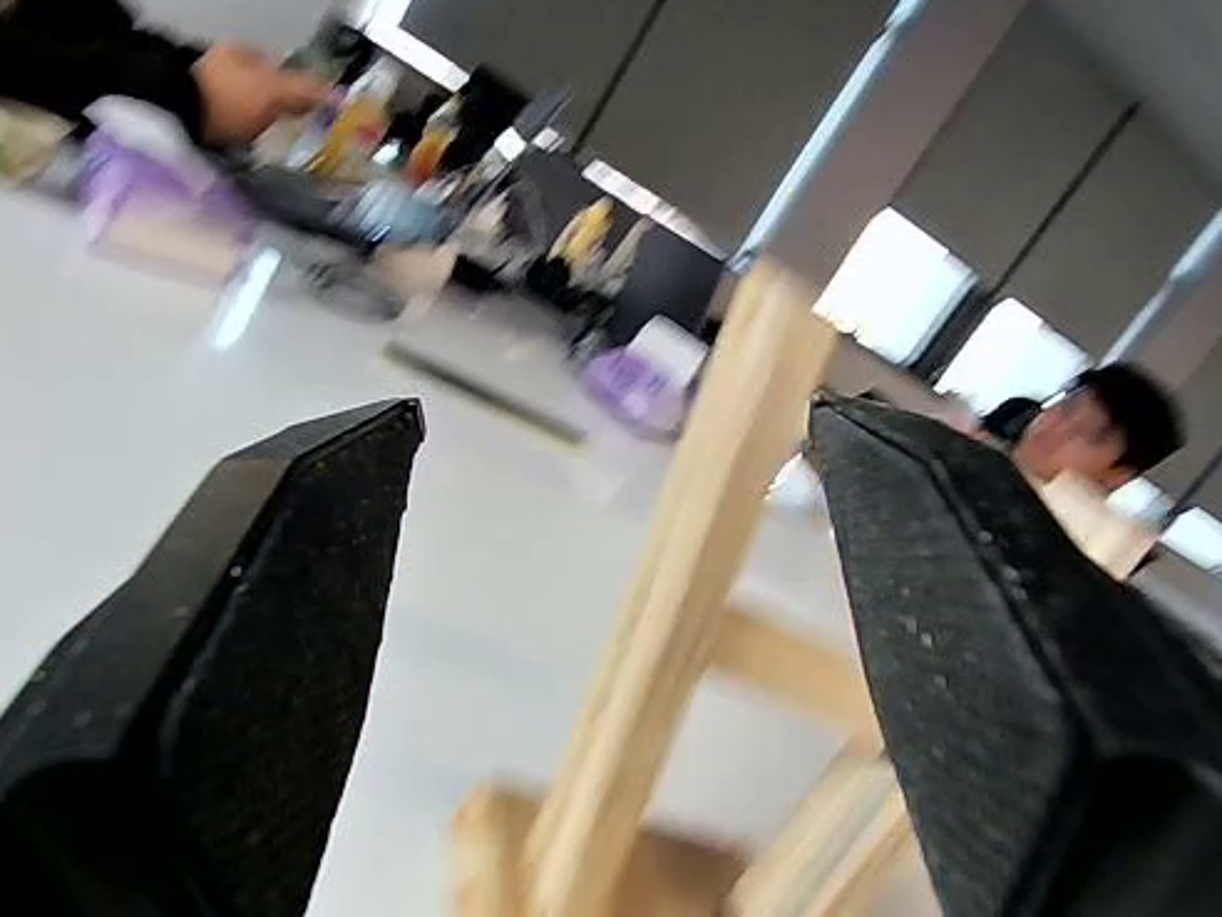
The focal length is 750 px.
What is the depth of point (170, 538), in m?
0.06
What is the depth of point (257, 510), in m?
0.07
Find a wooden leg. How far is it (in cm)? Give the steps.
Position in the image: (773, 351)
Opposite edges: (639, 584), (720, 615)
Size in pixels = √((720 − 639)² + (615 − 584)²) = 87 px
Physical size ≈ 2.5 cm
Depth = focal length × physical size / size in pixels = 750 × 2.5 / 87 = 21.6 cm
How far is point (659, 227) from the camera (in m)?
1.10
